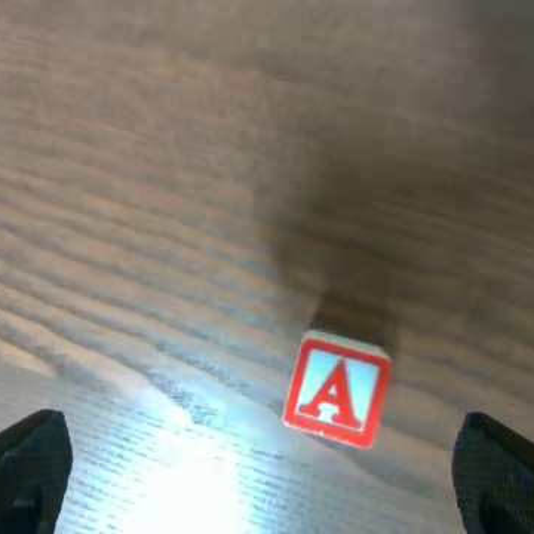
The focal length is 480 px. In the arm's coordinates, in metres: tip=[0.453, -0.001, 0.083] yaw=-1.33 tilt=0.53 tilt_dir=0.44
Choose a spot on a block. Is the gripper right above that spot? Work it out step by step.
Block: pixel (338, 392)
Spot straight below the gripper: (283, 369)
Error right in the image ~ 0.019 m
Error up in the image ~ -0.003 m
Image right, in the arm's axes = (cos(yaw), sin(yaw)) = (cos(-1.33), sin(-1.33)) = (0.238, -0.971)
Image up, in the arm's axes = (-sin(yaw), cos(yaw)) = (0.971, 0.238)
Move = error right * image right + error up * image up = 0.019 * (0.238, -0.971) + (-0.003) * (0.971, 0.238) = (0.002, -0.019) m
Goal = tip + move = (0.453, -0.001) + (0.002, -0.019) = (0.455, -0.020) m
Length of the move = sqrt(0.002**2 + (-0.019)**2) = 0.019 m
Lined up (within 0.02 m)? 0.019 < 0.02, so yes
